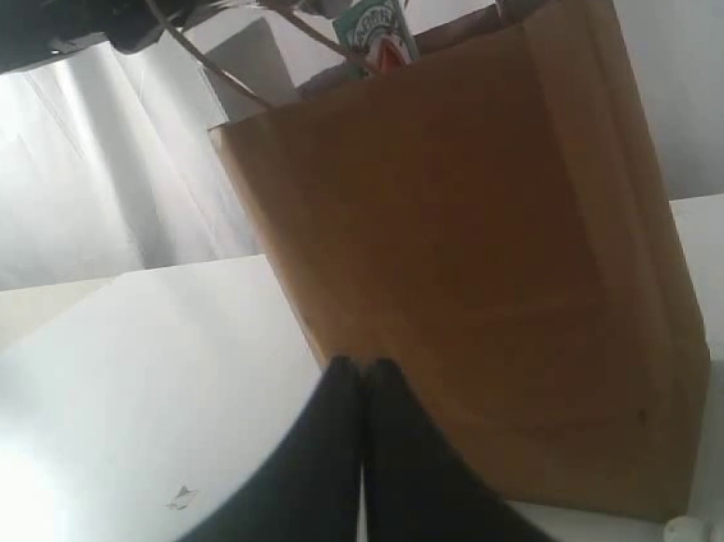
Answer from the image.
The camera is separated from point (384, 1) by 29.9 cm.
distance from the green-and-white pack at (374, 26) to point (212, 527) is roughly 27.3 cm
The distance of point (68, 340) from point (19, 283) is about 124.7 cm.
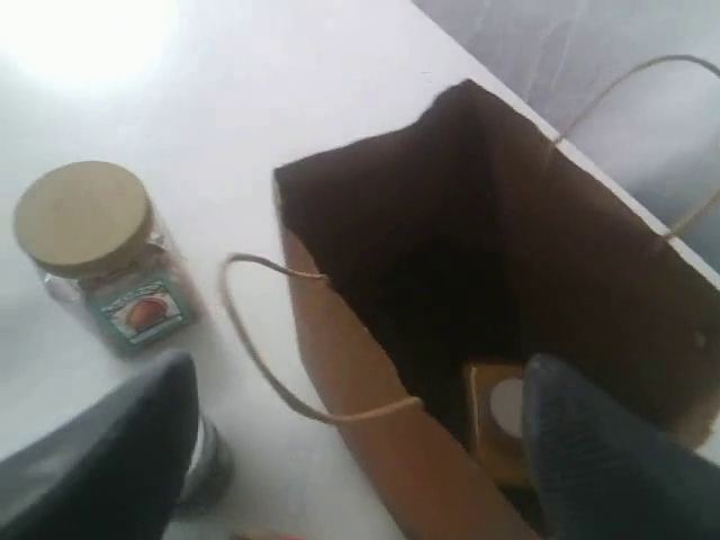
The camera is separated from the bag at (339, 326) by 27.8 cm.
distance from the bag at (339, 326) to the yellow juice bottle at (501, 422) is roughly 14.3 cm
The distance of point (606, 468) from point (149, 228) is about 38.5 cm.
